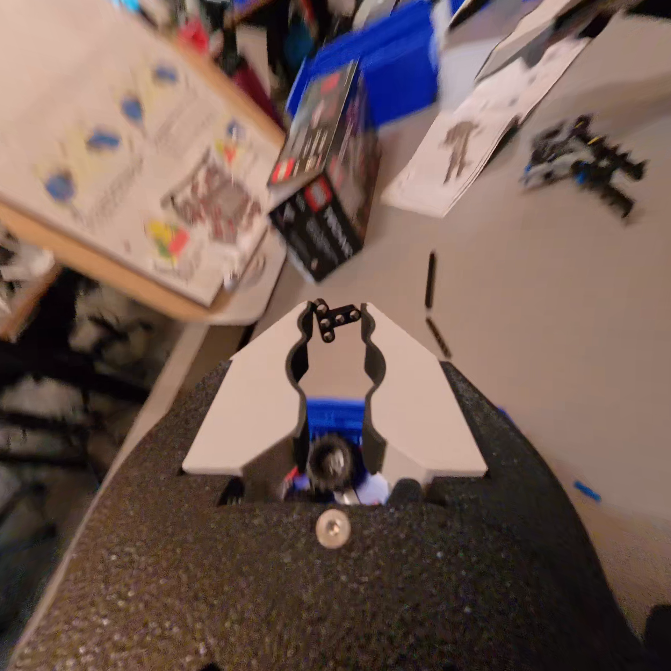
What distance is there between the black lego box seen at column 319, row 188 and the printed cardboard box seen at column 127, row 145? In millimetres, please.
230 mm
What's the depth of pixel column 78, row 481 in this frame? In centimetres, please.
157.2 cm
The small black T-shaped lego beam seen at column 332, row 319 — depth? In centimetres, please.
14.2 cm
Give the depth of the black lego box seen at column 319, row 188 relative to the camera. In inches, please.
13.8 in
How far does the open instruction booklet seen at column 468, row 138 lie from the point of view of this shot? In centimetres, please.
43.6 cm
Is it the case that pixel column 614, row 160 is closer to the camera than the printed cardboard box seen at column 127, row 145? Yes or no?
Yes
